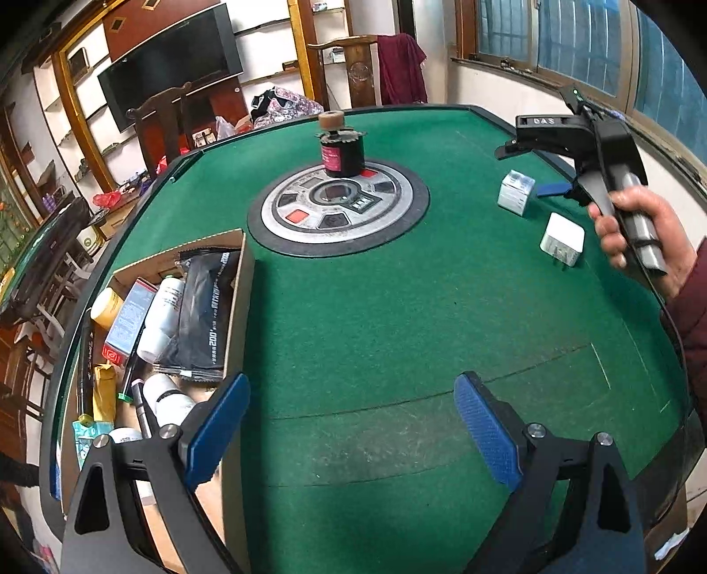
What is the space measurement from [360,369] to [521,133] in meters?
0.283

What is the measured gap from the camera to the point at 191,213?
1.177ft

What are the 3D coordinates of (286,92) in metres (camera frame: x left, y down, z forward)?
(0.436, -1.343, 1.368)

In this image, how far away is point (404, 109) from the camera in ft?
1.835

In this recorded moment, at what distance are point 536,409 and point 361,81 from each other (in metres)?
1.337

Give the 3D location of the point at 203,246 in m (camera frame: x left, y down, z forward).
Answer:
(0.148, -0.050, 0.237)

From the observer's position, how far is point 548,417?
0.463ft

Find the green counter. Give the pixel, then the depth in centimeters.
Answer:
[354, 309], 21.8 centimeters

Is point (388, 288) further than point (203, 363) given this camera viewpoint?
Yes

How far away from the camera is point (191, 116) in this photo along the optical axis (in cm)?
156.3

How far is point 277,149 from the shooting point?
463 mm

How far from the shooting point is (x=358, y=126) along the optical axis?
491 mm

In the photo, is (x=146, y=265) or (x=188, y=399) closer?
(x=188, y=399)

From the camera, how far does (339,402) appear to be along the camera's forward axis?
173 millimetres

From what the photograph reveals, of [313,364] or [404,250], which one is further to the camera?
[404,250]

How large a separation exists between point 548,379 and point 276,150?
1.792ft

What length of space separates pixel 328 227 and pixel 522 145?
0.242 m

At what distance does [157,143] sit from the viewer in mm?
1653
